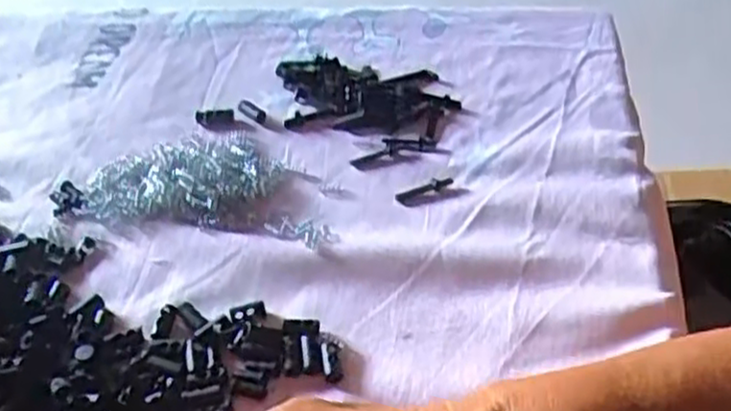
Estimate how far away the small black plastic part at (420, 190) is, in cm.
44.3
